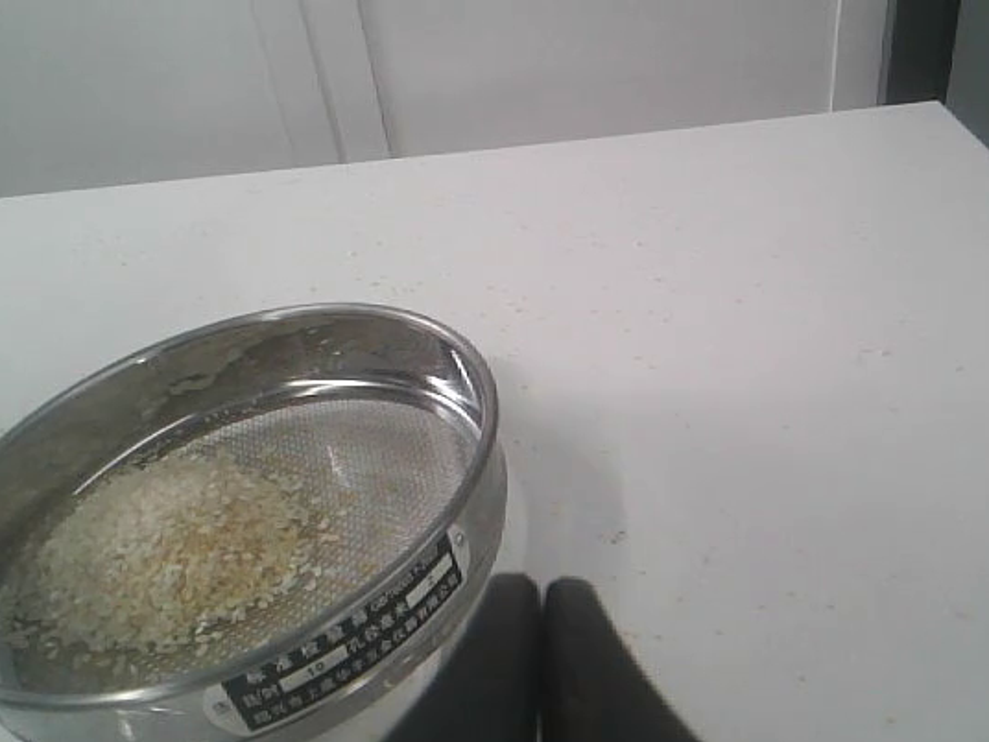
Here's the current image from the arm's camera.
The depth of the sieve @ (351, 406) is 428 mm.
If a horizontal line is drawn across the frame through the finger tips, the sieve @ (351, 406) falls above it.
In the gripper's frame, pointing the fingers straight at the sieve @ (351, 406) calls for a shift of 85 mm to the left and 78 mm down.
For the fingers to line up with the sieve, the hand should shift 85 mm to the left.
